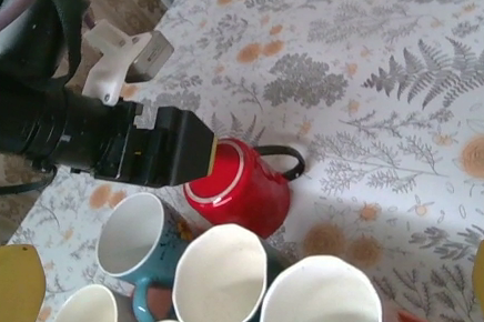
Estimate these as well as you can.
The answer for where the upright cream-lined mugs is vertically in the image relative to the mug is down.
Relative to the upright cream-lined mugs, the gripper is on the right.
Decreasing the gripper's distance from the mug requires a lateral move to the left.
